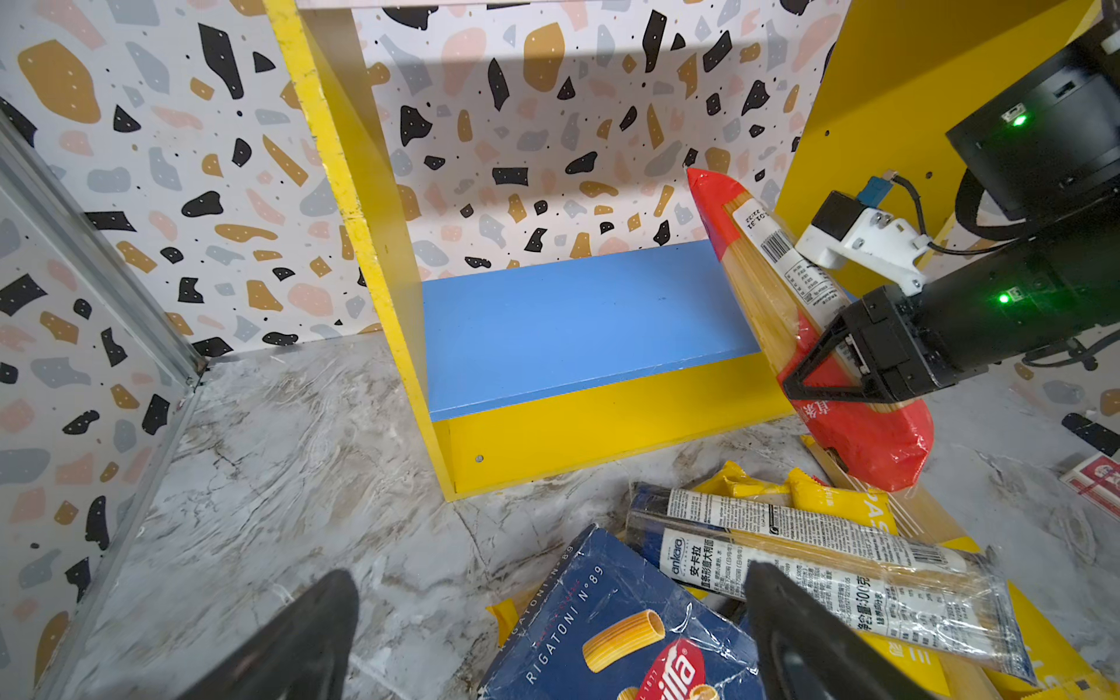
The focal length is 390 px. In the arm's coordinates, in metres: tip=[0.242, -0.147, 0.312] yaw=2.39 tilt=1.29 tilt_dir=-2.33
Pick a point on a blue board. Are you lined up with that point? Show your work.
Blue board: at (576, 327)
Going straight down, the gripper lands: below the image
Error right in the image: about 0.032 m
Error up in the image: about 0.301 m
Image right, in the arm's axes = (cos(yaw), sin(yaw)) = (cos(2.39), sin(2.39)) = (-0.731, 0.683)
Image up, in the arm's axes = (-sin(yaw), cos(yaw)) = (-0.683, -0.731)
Move = error right * image right + error up * image up = 0.032 * (-0.731, 0.683) + 0.301 * (-0.683, -0.731) = (-0.229, -0.198) m
Target = tip + move = (0.242, -0.147) + (-0.229, -0.198) = (0.013, -0.345) m
Distance to move = sqrt((-0.229)^2 + (-0.198)^2) = 0.303 m
Lined up (within 0.02 m)? 0.303 >= 0.02, so no
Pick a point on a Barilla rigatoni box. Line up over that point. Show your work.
Barilla rigatoni box: at (611, 636)
Going straight down, the gripper lands: below the image
Error right in the image: about 0.048 m
Error up in the image: about 0.049 m
Image right, in the arm's axes = (cos(yaw), sin(yaw)) = (cos(2.39), sin(2.39)) = (-0.731, 0.683)
Image up, in the arm's axes = (-sin(yaw), cos(yaw)) = (-0.683, -0.731)
Move = error right * image right + error up * image up = 0.048 * (-0.731, 0.683) + 0.049 * (-0.683, -0.731) = (-0.069, -0.003) m
Target = tip + move = (0.242, -0.147) + (-0.069, -0.003) = (0.173, -0.150) m
Distance to move = sqrt((-0.069)^2 + (-0.003)^2) = 0.069 m
Lined up already (within 0.02 m)? 0.069 >= 0.02, so no
